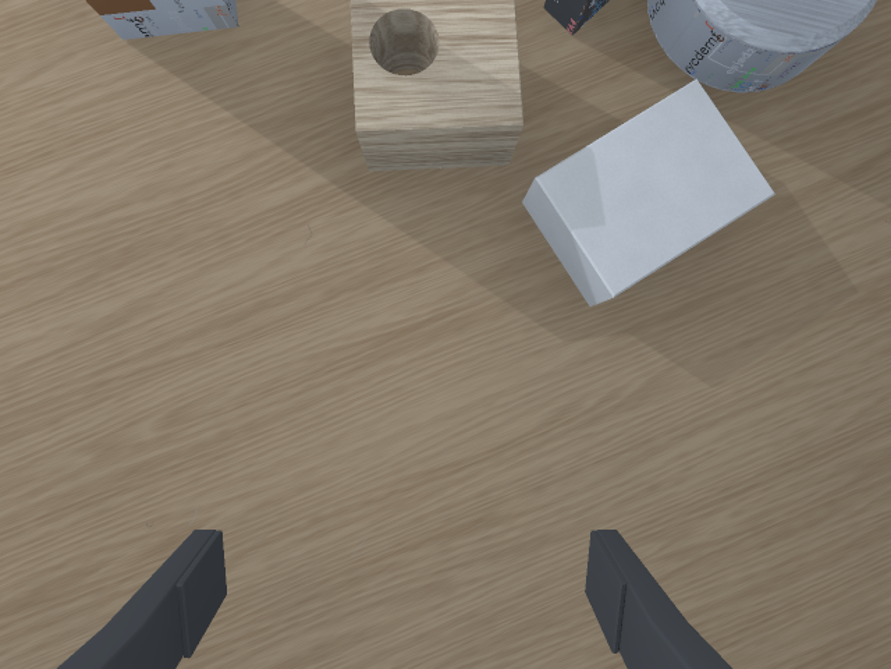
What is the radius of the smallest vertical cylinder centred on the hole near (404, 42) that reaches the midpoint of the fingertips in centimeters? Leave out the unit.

17

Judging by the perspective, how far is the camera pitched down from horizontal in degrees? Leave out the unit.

86

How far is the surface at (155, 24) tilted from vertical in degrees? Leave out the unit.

0

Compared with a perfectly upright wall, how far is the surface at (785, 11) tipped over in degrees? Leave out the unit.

90

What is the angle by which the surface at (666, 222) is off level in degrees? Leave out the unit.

0

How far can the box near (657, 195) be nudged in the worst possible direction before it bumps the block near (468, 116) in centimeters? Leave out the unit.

2

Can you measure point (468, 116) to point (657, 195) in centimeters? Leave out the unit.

8

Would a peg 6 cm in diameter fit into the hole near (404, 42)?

no

